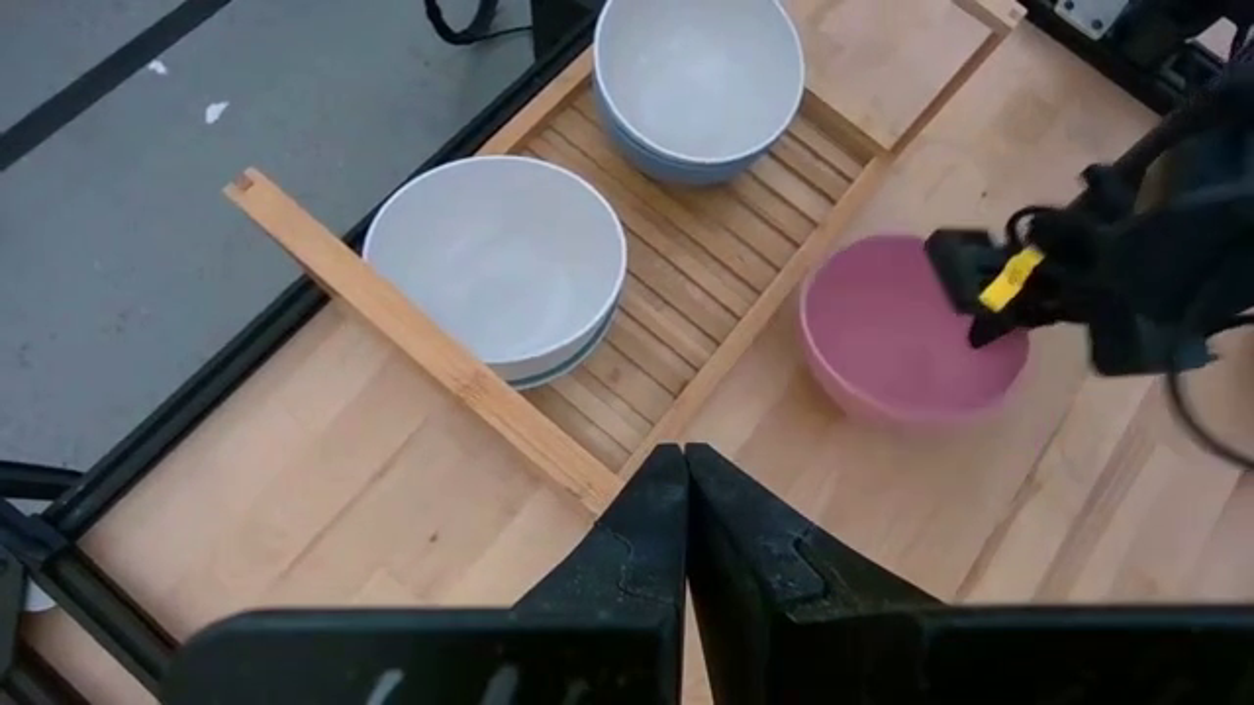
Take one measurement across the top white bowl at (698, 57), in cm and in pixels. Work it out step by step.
Physical size ≈ 14.2 cm
Edges: (598, 82), (804, 82)
Size in pixels = 804 − 598 = 206 px
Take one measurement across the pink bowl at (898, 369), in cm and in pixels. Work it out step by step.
Physical size ≈ 14.5 cm
Edges: (819, 269), (982, 413)
Size in pixels = √((982 − 819)² + (413 − 269)²) = 217 px
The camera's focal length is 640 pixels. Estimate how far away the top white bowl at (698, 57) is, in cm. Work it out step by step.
Depth = focal length × physical size ÷ size in pixels = 640 × 14.2 ÷ 206 = 44.1 cm
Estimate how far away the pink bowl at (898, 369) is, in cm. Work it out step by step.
Depth = focal length × physical size ÷ size in pixels = 640 × 14.5 ÷ 217 = 42.8 cm
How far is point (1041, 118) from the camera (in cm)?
57.4
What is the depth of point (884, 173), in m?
0.525
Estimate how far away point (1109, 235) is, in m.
0.317
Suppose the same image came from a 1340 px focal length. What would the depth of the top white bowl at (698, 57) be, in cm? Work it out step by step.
Depth = focal length × physical size ÷ size in pixels = 1340 × 14.2 ÷ 206 = 92.4 cm
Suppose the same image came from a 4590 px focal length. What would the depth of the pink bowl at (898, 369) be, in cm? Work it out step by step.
Depth = focal length × physical size ÷ size in pixels = 4590 × 14.5 ÷ 217 = 306.7 cm
